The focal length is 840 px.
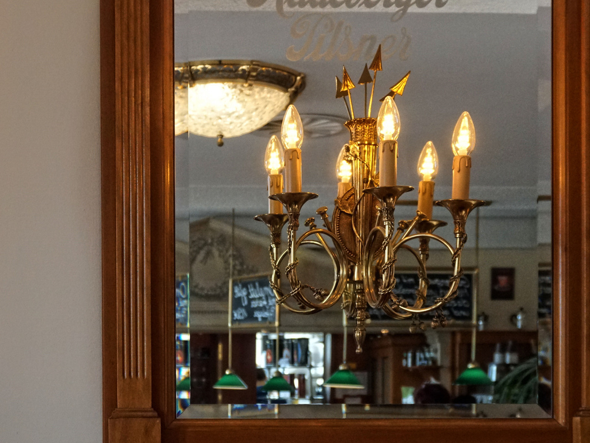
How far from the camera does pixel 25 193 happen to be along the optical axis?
1738 millimetres

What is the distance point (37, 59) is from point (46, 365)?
62 cm

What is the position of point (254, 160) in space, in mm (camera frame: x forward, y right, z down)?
(1690, -80, -122)

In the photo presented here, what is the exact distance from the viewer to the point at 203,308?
169 cm

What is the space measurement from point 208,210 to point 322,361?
1.23ft

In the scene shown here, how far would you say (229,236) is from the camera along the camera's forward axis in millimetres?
1687

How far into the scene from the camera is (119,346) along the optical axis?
1679mm

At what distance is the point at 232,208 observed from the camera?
1691mm

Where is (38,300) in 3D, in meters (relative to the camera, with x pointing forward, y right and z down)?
(1.73, -0.51, 0.16)

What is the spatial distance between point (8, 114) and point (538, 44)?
1081 mm

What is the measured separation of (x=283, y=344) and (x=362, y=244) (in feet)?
0.82

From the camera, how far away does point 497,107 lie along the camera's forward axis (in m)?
1.67

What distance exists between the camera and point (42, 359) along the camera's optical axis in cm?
173

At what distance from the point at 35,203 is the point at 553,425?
1.13 metres

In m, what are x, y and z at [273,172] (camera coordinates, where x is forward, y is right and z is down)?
(1.67, -0.04, -0.10)

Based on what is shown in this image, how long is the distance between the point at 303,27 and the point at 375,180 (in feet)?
1.13

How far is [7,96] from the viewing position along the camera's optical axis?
174cm

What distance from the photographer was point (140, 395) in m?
1.67
